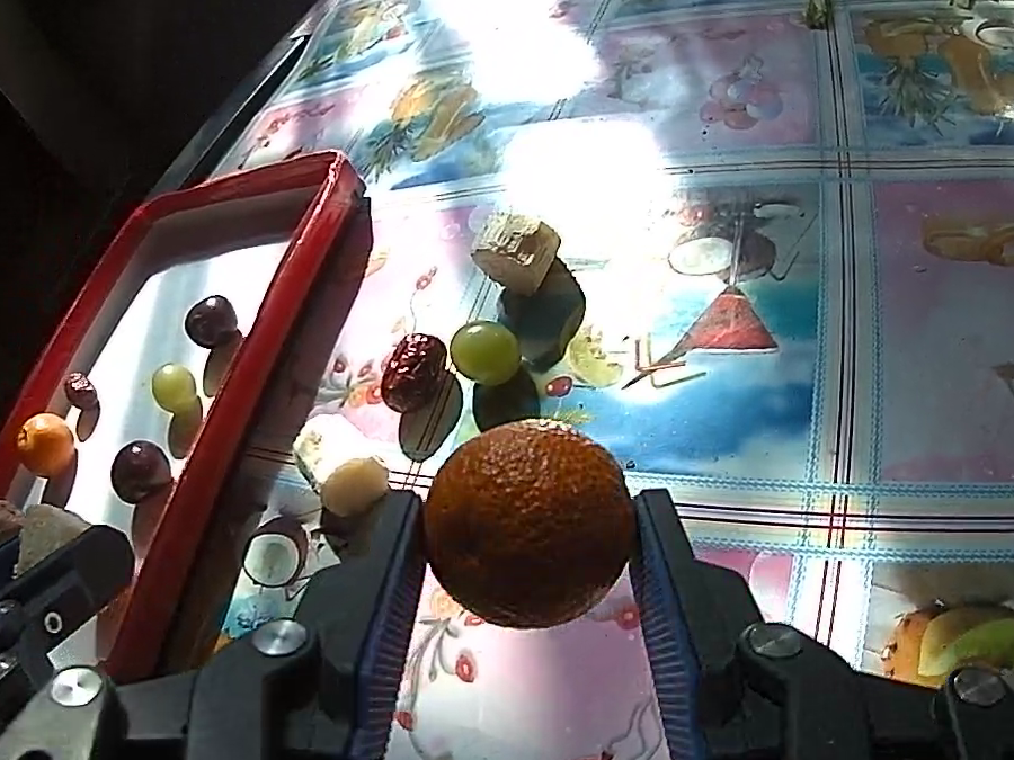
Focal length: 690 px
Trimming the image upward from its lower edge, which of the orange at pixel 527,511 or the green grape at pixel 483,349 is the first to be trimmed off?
the orange
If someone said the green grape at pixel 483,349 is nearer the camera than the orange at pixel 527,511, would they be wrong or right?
wrong
